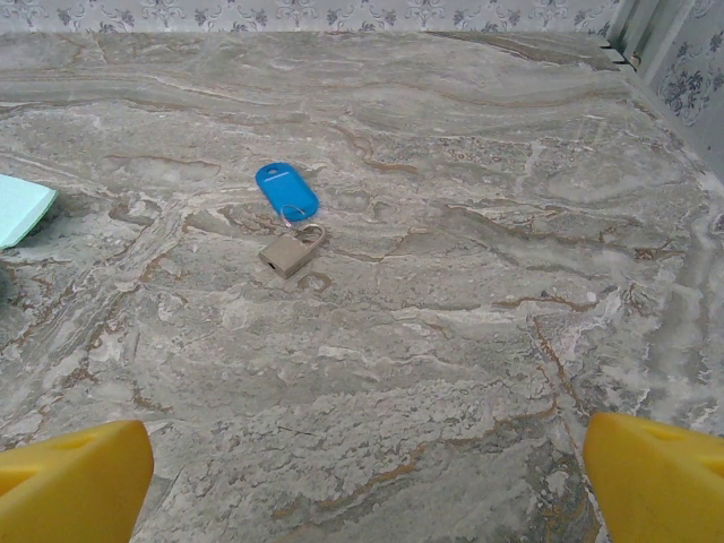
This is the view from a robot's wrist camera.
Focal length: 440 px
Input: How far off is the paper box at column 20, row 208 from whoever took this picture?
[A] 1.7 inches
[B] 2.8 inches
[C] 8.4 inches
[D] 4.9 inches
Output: C
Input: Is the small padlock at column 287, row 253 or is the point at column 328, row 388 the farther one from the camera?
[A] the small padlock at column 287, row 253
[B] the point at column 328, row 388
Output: A
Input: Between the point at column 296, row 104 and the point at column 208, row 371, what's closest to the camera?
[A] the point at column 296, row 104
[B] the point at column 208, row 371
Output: B
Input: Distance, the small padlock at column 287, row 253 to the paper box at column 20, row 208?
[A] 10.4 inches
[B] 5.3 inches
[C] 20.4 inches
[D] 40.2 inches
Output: B
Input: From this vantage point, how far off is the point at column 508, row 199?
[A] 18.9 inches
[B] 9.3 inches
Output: B
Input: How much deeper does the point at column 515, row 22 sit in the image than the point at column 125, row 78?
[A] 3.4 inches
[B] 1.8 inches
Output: A
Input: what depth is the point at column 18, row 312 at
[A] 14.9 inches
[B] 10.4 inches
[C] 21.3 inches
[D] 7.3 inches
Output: D
